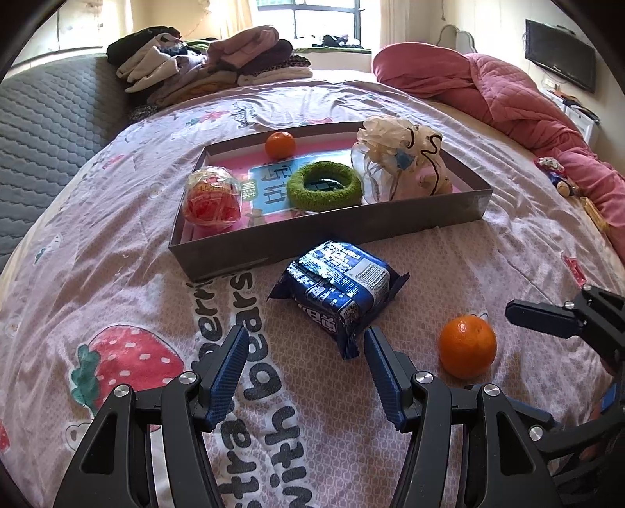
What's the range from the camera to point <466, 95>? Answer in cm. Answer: 52.2 centimetres
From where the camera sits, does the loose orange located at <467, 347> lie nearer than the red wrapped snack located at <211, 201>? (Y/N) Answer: Y
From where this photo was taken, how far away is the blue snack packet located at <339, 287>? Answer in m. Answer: 0.126 metres
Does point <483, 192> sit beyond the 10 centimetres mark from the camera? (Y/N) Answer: Y
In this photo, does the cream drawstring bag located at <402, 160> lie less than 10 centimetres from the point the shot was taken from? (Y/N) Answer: N
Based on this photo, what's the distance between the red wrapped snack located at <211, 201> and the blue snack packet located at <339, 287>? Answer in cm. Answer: 12.3 centimetres
